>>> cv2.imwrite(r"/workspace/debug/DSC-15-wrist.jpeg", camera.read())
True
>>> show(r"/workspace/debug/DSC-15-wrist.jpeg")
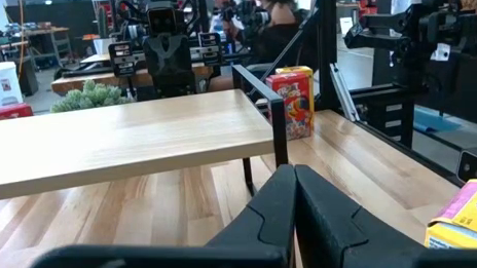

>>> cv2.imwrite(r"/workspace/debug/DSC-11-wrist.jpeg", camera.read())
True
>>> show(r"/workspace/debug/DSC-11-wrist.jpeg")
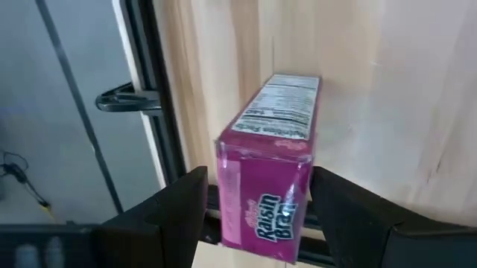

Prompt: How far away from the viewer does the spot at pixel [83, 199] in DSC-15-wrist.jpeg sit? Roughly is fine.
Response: 53cm

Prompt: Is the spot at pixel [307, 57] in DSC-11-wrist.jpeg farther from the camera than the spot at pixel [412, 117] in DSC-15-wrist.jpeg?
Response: nope

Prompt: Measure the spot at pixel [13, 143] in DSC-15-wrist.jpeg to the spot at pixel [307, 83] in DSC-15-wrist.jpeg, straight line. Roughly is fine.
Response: 46cm

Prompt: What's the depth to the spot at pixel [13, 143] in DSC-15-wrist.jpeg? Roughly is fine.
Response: 34cm

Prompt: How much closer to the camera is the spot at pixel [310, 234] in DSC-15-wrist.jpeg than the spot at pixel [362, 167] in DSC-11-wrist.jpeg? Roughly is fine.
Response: 12cm

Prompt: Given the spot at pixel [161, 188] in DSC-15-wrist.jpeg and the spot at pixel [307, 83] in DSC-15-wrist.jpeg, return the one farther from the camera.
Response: the spot at pixel [307, 83] in DSC-15-wrist.jpeg

